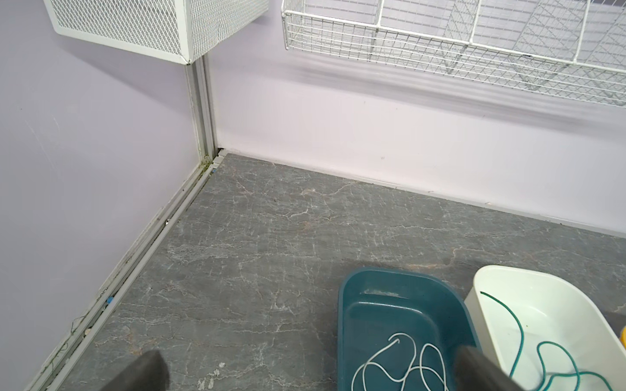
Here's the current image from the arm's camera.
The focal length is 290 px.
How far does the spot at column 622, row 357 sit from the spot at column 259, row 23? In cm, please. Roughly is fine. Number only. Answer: 69
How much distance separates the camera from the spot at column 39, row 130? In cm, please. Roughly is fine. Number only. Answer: 31
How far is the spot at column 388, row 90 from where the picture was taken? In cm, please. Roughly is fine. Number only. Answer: 56
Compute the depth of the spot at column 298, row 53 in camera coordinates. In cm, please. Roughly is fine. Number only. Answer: 55
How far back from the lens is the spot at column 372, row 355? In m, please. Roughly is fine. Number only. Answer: 0.38
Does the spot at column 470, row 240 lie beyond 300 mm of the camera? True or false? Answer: true
